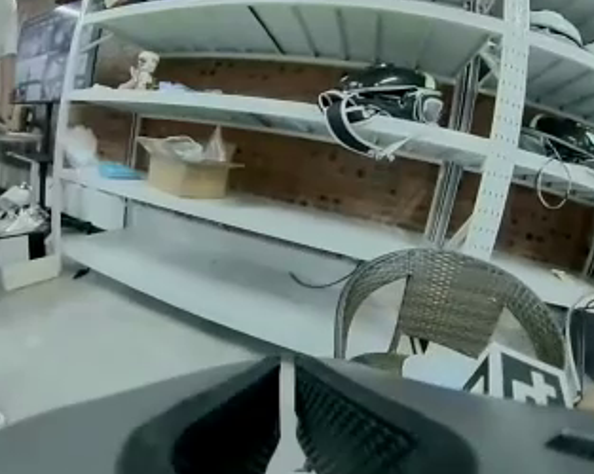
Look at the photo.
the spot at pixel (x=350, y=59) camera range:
1.37 m
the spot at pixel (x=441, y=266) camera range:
0.79 m
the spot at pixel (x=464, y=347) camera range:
0.74 m
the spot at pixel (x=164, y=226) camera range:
1.91 m
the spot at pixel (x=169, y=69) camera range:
1.65 m
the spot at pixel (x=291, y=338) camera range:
1.11 m
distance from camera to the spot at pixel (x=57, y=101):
1.41 m
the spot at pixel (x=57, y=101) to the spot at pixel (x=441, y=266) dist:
2.32 m
